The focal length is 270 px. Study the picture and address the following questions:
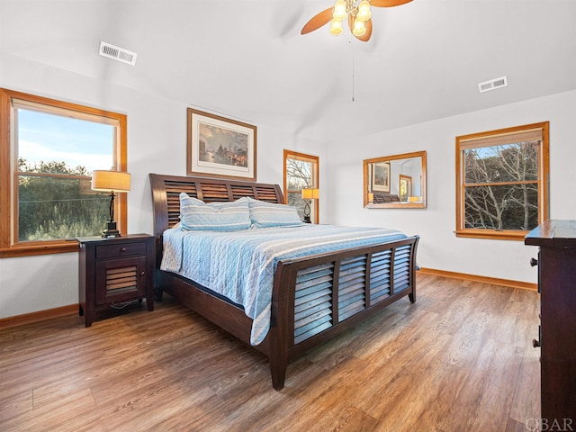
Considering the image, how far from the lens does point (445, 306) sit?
3.04m

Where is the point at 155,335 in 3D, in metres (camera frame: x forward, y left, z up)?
(2.38, 1.17, -1.05)

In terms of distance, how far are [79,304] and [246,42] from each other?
342 centimetres

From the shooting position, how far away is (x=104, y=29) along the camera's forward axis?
8.55 feet

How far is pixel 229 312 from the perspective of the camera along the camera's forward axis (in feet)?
6.75

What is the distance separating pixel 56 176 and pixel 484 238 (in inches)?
221

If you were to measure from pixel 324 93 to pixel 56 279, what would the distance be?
431cm

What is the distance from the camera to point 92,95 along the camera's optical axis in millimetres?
3043

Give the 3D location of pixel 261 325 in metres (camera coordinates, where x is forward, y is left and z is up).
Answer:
(1.66, 0.16, -0.67)

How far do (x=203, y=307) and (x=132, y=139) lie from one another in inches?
90.8

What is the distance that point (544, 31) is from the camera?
2863 millimetres

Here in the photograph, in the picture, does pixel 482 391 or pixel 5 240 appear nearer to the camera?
pixel 482 391

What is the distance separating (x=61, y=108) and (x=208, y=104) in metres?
1.70

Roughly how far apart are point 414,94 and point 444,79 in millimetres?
435

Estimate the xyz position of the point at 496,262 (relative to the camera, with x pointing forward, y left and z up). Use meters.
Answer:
(3.93, -3.04, -0.68)

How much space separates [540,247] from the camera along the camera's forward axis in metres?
1.04

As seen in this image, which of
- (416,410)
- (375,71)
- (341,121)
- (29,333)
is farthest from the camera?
(341,121)

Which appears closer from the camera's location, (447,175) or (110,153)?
(110,153)

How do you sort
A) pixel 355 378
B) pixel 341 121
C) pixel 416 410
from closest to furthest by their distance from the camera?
pixel 416 410, pixel 355 378, pixel 341 121

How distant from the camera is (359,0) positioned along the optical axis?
2.48m

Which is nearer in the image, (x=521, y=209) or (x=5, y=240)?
(x=5, y=240)

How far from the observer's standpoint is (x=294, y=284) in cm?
174

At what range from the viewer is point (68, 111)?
2.96 metres
